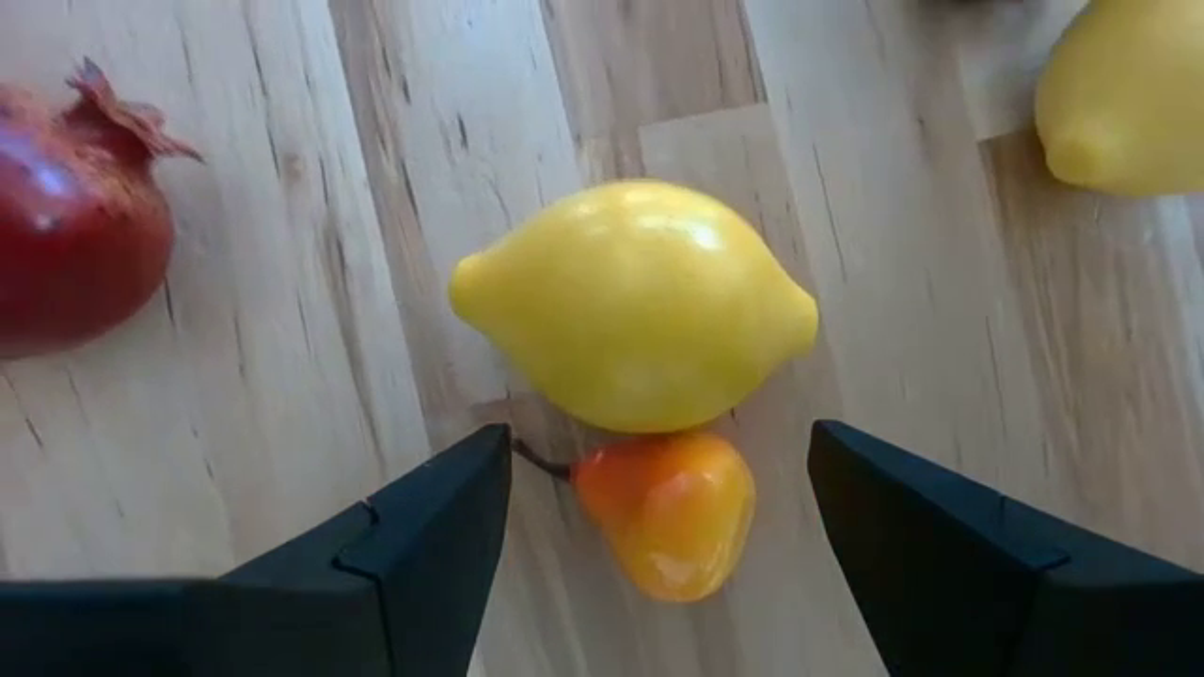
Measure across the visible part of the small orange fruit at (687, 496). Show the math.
Real size: about 3.0 cm
Endpoints: (610, 546), (744, 460)
Apparent size = sqrt((744 - 610)^2 + (546 - 460)^2) = 159 px
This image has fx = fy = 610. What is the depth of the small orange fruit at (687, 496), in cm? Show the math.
Depth = focal length * real size / apparent size = 610 * 3.0 / 159 = 11.5 cm
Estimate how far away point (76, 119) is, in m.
0.10
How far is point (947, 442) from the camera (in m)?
0.14
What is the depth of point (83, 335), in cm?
10.7
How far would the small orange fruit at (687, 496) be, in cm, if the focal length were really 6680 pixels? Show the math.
Depth = focal length * real size / apparent size = 6680 * 3.0 / 159 = 126.0 cm
